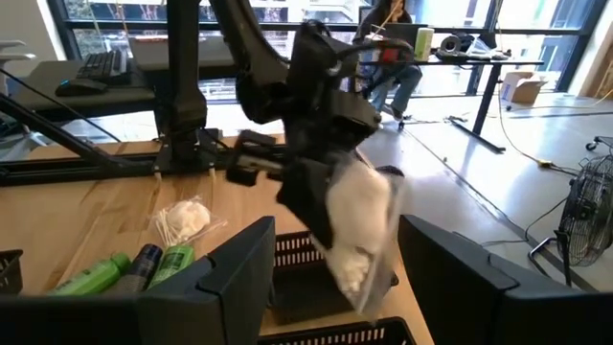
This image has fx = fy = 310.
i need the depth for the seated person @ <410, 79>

about 289.3 cm

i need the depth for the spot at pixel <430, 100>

about 380.3 cm

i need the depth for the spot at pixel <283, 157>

about 30.2 cm

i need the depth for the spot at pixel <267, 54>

about 38.4 cm

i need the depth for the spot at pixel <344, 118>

about 29.0 cm

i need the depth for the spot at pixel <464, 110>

about 358.1 cm

